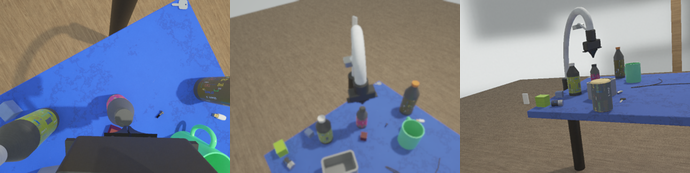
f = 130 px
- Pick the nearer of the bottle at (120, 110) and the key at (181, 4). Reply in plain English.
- The bottle sits closer.
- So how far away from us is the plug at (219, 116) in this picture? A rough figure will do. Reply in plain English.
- Depth: 0.35 meters.
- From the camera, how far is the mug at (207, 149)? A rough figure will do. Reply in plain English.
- Its depth is about 0.26 meters.
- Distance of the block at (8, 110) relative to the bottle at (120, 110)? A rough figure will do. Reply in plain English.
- Roughly 0.26 meters.
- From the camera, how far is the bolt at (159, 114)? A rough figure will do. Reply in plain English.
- I'd estimate 0.34 meters.
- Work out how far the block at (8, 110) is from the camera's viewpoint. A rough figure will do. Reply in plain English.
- 0.28 meters.
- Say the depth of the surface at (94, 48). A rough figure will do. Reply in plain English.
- The camera is 0.32 meters from the surface at (94, 48).
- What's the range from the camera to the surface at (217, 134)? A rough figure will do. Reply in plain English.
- I'd say 0.36 meters.
